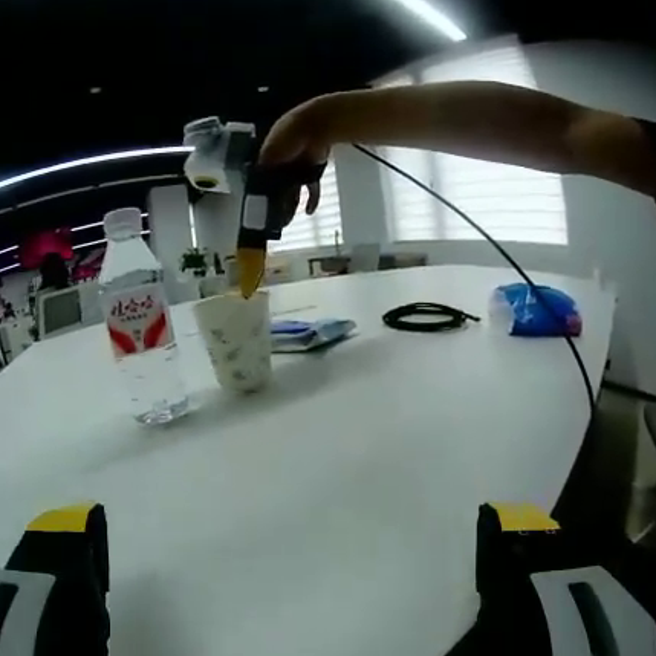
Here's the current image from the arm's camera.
Which of the paper cup or the small blue packet at [514, 306] is the shorter distance from the camera? -> paper cup
I need the width of the paper cup. (in centimetres) Just the number. -> 5.7
How long would the paper cup be if I held it up to a ruler in centimetres? Just the number. -> 8.8
